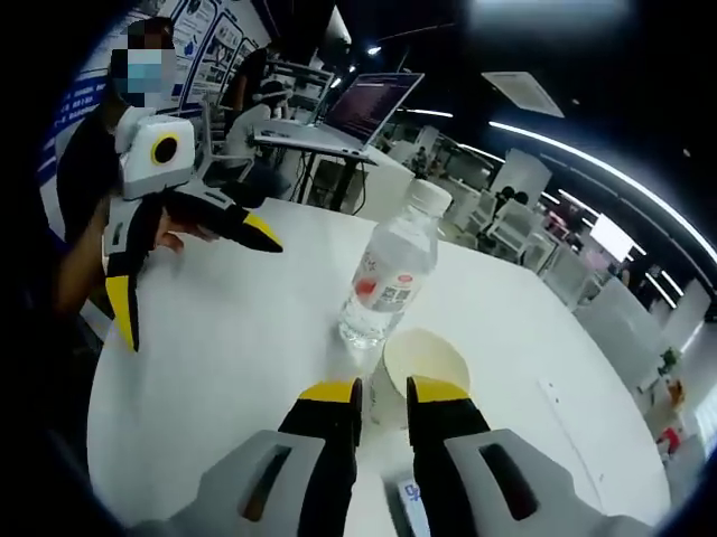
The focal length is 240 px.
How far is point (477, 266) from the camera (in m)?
0.61
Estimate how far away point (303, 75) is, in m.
3.11
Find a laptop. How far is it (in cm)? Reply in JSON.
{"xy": [362, 111], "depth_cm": 50.6}
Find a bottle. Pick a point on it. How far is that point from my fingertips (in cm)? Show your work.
Where the fingertips would meet: at (400, 369), depth ≈ 12.8 cm
Bottle: at (399, 257), depth ≈ 18.4 cm
Forward = object depth - fingertip depth = 18.4 - 12.8 = 5.6 cm
Right of the fingertips ≈ 0.3 cm
Down from the fingertips ≈ -6.6 cm
Distance = √(forward² + right² + down²) = √(5.6² + 0.3² + (-6.6)²) = 8.7 cm
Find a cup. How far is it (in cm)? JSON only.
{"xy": [417, 351], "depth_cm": 16.6}
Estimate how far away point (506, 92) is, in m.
2.27
